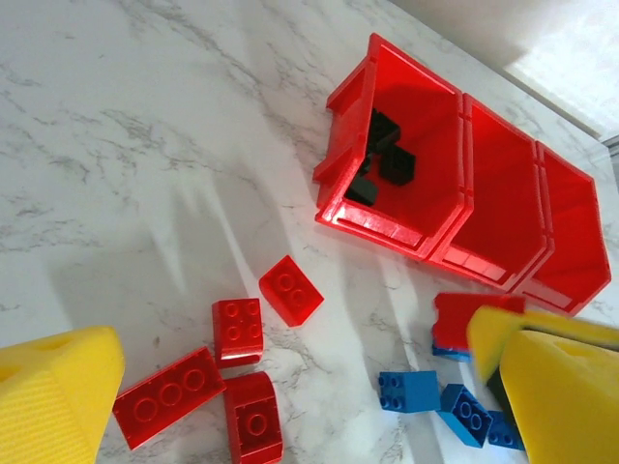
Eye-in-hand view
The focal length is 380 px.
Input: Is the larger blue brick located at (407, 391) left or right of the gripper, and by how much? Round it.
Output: Best guess: 8 centimeters to the right.
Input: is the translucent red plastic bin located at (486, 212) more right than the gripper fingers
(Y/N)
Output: Y.
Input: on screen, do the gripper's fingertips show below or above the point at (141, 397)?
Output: The gripper's fingertips appear above the point at (141, 397) in the 2D image.
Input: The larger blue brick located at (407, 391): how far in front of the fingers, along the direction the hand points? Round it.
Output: 14 centimeters or so.
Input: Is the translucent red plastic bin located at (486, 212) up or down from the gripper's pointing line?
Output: It's down.
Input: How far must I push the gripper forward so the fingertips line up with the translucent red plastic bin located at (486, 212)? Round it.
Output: Close to 35 centimeters.
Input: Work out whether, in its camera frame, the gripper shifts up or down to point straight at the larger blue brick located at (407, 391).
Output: Looks like down.
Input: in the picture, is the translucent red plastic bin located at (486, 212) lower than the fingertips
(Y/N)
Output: N.
